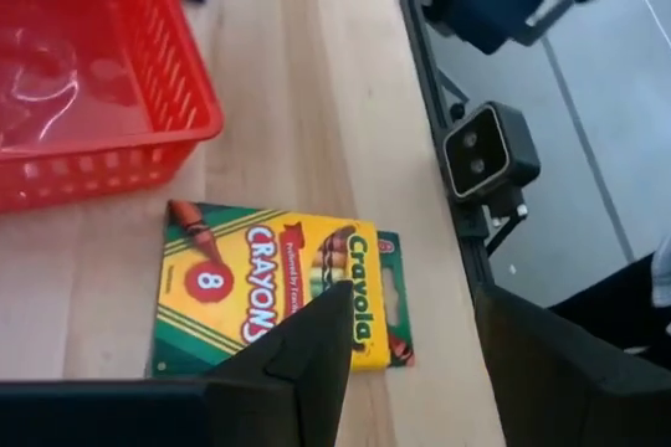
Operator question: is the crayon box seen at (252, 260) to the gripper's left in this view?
Yes.
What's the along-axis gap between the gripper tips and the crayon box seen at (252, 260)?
Around 62 millimetres forward.
